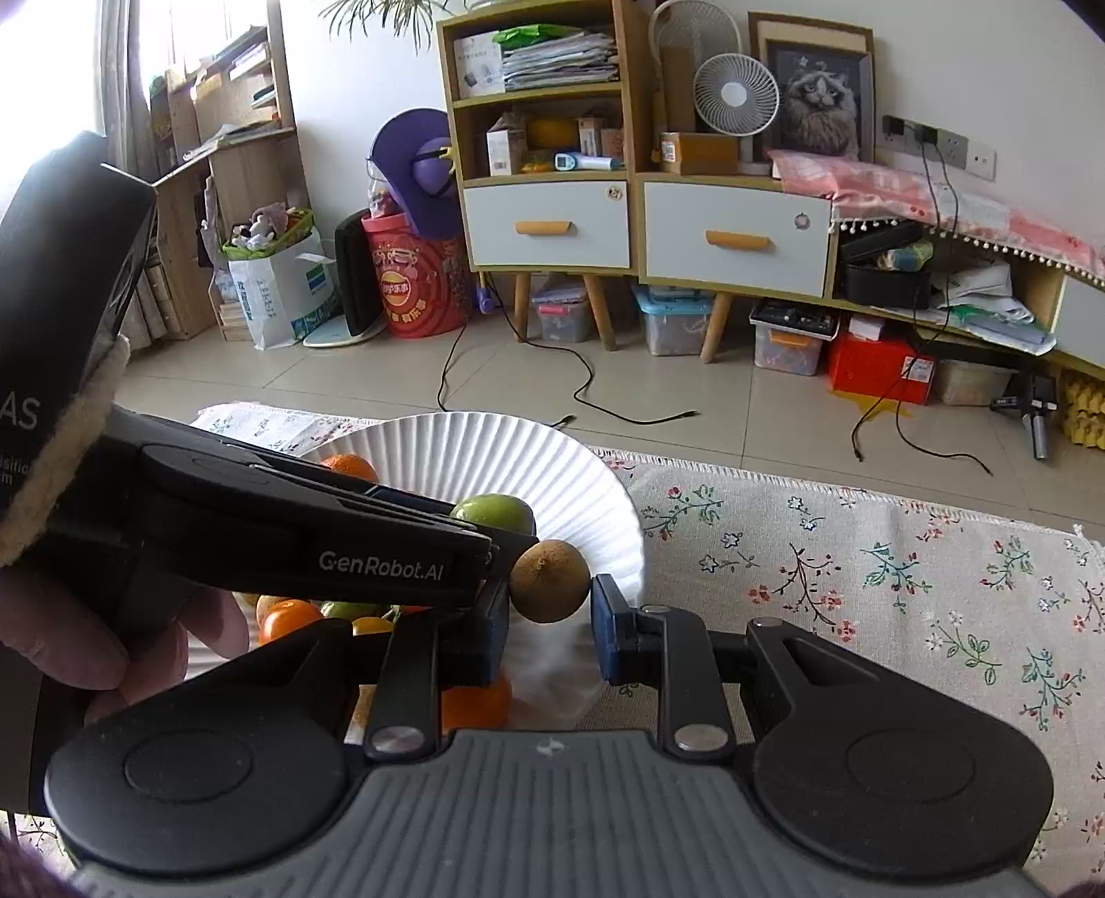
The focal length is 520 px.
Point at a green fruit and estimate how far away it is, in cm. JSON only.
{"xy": [492, 510], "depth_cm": 19.3}
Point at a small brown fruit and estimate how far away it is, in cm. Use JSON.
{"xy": [550, 578], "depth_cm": 13.9}
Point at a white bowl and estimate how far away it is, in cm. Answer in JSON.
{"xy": [450, 456], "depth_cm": 26.5}
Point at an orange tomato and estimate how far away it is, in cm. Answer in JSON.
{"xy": [285, 615], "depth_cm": 16.3}
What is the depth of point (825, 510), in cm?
24.6
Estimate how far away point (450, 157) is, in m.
1.008
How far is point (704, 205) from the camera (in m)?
0.840
